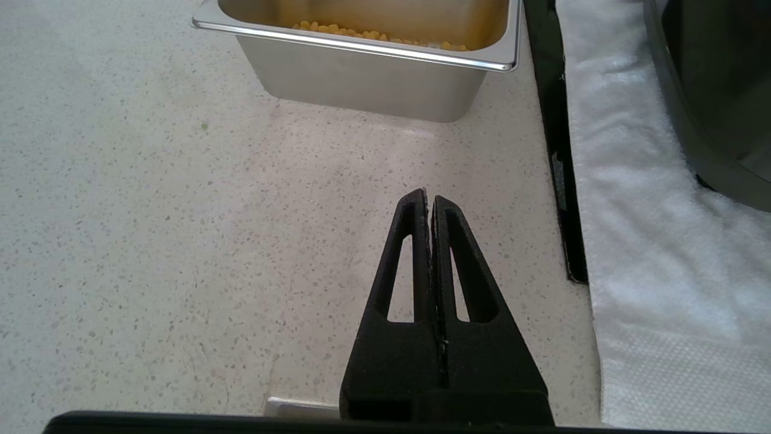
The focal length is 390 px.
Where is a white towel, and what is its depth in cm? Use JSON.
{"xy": [650, 241], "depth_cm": 27.4}
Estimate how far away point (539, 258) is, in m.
0.28
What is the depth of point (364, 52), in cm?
25.9
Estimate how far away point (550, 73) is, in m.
0.35
